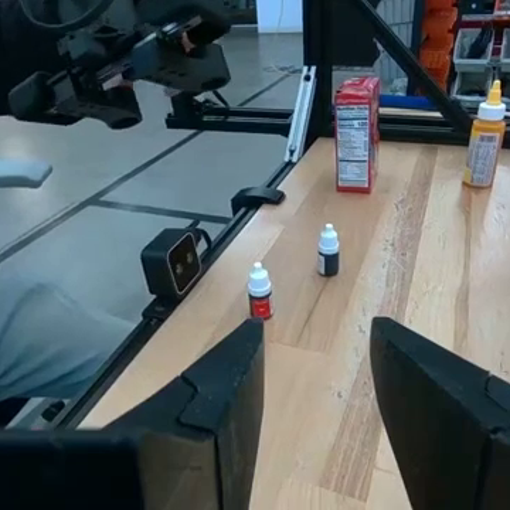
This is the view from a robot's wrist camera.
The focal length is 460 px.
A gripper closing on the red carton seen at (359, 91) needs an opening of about 2 inches.
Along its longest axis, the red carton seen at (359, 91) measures 5 inches.
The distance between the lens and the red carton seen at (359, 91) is 20 inches.
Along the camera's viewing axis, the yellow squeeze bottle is 20 inches out.
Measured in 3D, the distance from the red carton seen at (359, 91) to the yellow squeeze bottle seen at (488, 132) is 6 inches.
